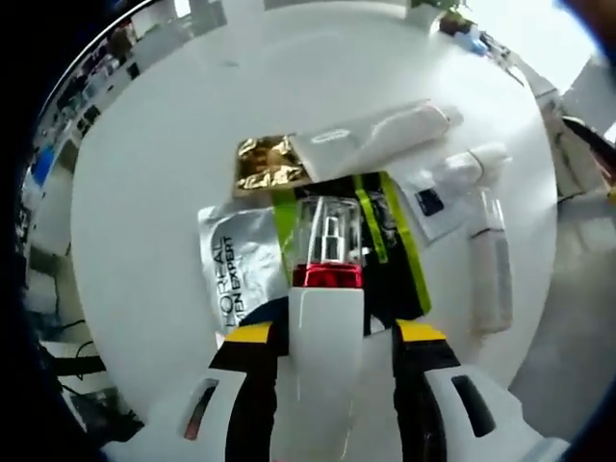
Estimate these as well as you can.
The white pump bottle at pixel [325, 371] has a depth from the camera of 8.4cm.
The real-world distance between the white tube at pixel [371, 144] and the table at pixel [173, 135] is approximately 23.5cm.
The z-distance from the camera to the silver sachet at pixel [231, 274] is 13.5cm.
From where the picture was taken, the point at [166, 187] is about 15.6cm away.
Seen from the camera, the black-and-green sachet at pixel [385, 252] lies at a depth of 14.3cm.
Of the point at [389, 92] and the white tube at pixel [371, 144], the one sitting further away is the point at [389, 92].
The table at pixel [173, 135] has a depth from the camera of 17.7cm.
